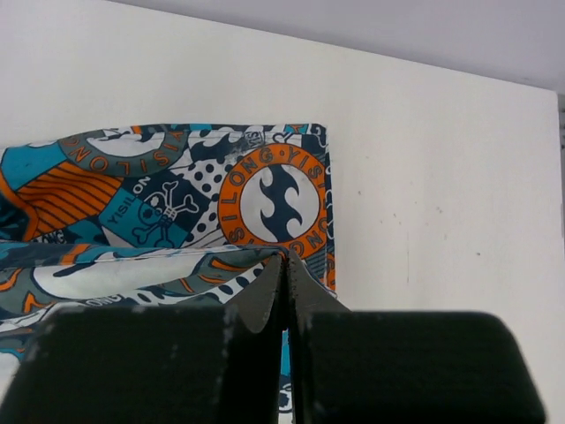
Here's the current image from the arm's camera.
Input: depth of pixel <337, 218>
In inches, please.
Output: About 18.4 inches.
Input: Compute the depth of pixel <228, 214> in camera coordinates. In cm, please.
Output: About 45.0 centimeters.
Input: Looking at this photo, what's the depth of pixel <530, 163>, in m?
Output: About 0.520 meters.
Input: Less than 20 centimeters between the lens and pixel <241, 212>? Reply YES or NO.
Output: NO.
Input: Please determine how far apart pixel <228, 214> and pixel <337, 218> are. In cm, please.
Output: About 15.0 centimeters.
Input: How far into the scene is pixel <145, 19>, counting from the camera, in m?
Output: About 0.524 meters.
